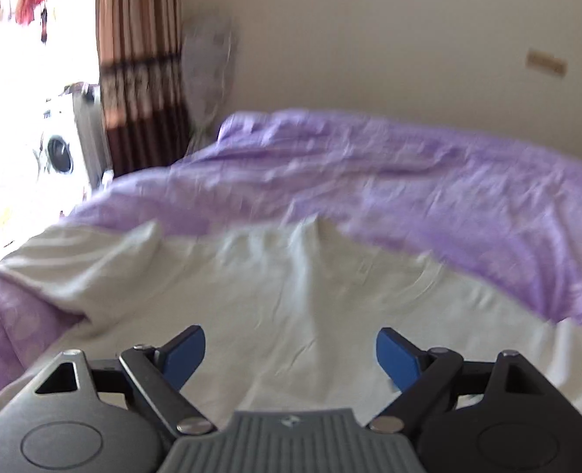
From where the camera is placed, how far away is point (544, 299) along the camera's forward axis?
1.072ft

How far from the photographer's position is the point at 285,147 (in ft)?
2.358

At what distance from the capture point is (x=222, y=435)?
5.0cm

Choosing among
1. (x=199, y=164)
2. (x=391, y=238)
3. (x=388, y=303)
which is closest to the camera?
(x=388, y=303)

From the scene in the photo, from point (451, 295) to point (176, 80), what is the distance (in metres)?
1.860

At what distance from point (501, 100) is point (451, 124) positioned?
33.7 cm

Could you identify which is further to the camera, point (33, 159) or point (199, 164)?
point (33, 159)

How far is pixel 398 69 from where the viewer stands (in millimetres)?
1530

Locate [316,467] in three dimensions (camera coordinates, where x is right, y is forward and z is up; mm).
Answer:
(4, 43, -37)

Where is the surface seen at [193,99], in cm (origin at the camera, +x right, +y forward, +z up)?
(-58.2, 179.0, 83.0)

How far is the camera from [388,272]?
0.397m

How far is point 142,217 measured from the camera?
18.36 inches

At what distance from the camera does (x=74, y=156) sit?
1703 mm

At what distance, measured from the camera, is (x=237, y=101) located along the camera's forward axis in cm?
193.0

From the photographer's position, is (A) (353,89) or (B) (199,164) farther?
(A) (353,89)

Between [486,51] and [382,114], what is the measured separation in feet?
2.352

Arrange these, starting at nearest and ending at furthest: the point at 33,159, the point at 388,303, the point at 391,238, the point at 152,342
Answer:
the point at 152,342 < the point at 388,303 < the point at 391,238 < the point at 33,159

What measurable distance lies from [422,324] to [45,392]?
34.6 cm

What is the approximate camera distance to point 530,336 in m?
0.286

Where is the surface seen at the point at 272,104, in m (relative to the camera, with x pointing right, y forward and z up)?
(-0.112, 1.872, 0.805)

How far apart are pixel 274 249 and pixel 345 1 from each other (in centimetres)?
168.4

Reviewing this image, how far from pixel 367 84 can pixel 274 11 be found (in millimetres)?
710
